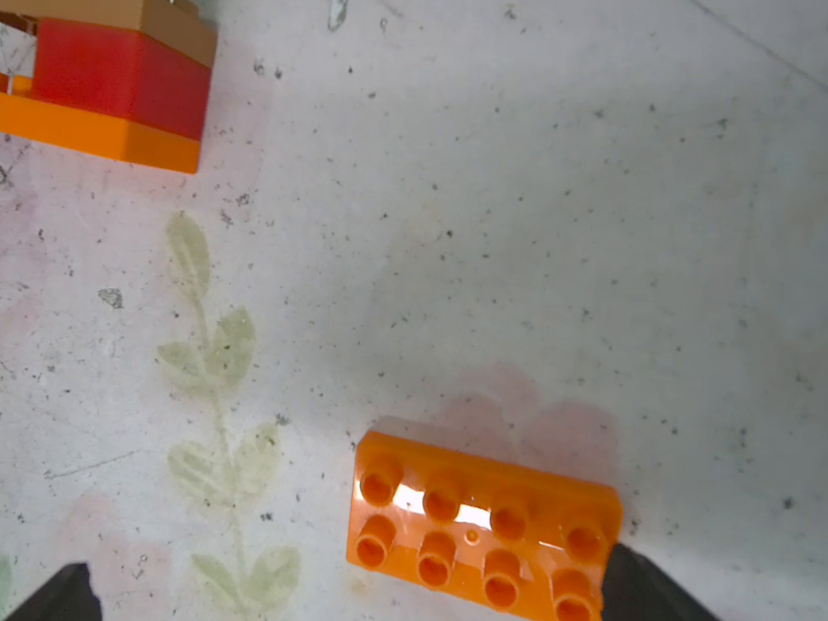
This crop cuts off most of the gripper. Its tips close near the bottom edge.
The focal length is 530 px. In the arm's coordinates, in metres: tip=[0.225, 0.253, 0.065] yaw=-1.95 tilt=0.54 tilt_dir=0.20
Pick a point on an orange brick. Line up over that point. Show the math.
Orange brick: pixel (505, 535)
Going straight down, the gripper lands at: (401, 498)
Error right in the image ≈ 0.026 m
Error up in the image ≈ -0.005 m
Image right, in the arm's axes = (cos(yaw), sin(yaw)) = (cos(-1.95), sin(-1.95)) = (-0.370, -0.929)
Image up, in the arm's axes = (-sin(yaw), cos(yaw)) = (0.929, -0.370)
Move = error right × image right + error up × image up = 0.026 × (-0.370, -0.929) + (-0.005) × (0.929, -0.370) = (-0.014, -0.022) m
New position = tip + move = (0.225, 0.253) + (-0.014, -0.022) = (0.211, 0.231) m
Distance to move = √((-0.014)² + (-0.022)²) = 0.026 m
Lined up to begin with (within 0.02 m)? 0.026 ≥ 0.02, so no
